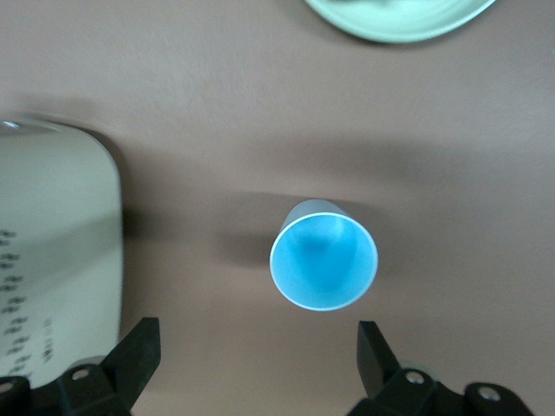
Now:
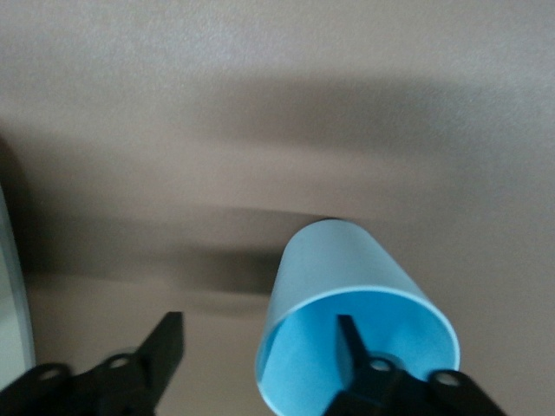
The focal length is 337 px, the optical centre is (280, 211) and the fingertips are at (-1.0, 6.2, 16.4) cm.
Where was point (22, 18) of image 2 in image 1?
[143, 85]
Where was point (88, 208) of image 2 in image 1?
[168, 193]
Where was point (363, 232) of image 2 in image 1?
[336, 206]
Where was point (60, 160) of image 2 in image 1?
[154, 163]
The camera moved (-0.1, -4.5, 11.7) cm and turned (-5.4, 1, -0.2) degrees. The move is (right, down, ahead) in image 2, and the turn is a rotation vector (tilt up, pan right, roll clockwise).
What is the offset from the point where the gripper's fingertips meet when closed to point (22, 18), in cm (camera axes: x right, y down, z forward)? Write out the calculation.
Same point in image 1: (143, 85)
Lens distortion: small
With the camera's turn undone = (143, 85) rotated by (5.4, -1, 0.2) degrees = (131, 46)
Disparity in x = 131 - 22 = 109 px
Pixels from centre = 131 - 280 = -149 px
Depth = (focal length × move right - pixels from centre × move ahead) / disparity = (337 × (-0.1) - (-149) × 11.7) / 109 = (-33.7 - (-1743.3)) / 109 = 1709.6 / 109 = 15.7 cm
Right of the camera = (x - centre x) × depth / focal length = (22 - 280) × 15.7 / 337 = -12.0 cm
Down from the camera = (y - centre y) × depth / focal length = (18 - 211) × 15.7 / 337 = -9.0 cm
Offset = (right, down, depth) - fingertips = (-12.0, -9.0, 15.7) - (-1.0, 6.2, 16.4) = (-11.0, -15.2, -0.7) cm
Between the fingers? no
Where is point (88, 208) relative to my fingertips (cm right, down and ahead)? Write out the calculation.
Same point in image 1: (168, 193)
Lens distortion: small
With the camera's turn undone = (168, 193) rotated by (5.4, -1, 0.2) degrees = (160, 160)
Disparity in x = 160 - 88 = 72 px
Pixels from centre = 160 - 280 = -120 px
Depth = (focal length × move right - pixels from centre × move ahead) / disparity = (337 × (-0.1) - (-120) × 11.7) / 72 = (-33.7 - (-1404)) / 72 = 1370.3 / 72 = 19.0 cm
Right of the camera = (x - centre x) × depth / focal length = (88 - 280) × 19.0 / 337 = -10.8 cm
Down from the camera = (y - centre y) × depth / focal length = (208 - 211) × 19.0 / 337 = -0.2 cm
Offset = (right, down, depth) - fingertips = (-10.8, -0.2, 19.0) - (-1.0, 6.2, 16.4) = (-9.8, -6.4, 2.6) cm
Between the fingers? no
